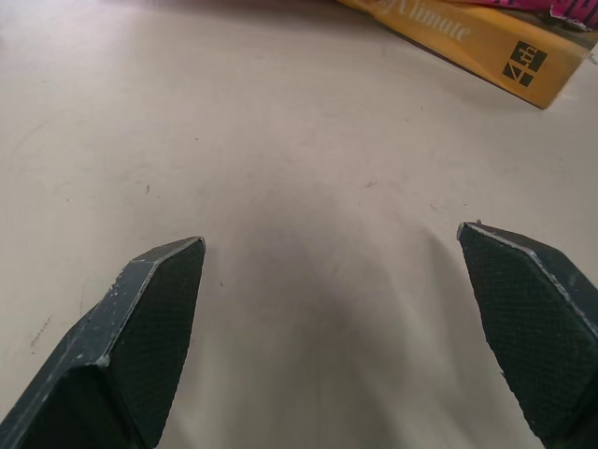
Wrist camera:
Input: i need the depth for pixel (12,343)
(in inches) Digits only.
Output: 3.8
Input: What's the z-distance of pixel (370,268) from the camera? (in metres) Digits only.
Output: 0.117
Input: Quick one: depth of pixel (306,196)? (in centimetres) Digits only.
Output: 13.4
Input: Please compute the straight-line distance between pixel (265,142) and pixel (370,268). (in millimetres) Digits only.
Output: 68
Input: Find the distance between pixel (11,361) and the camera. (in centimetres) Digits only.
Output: 9.5
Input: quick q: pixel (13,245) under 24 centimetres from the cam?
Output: yes
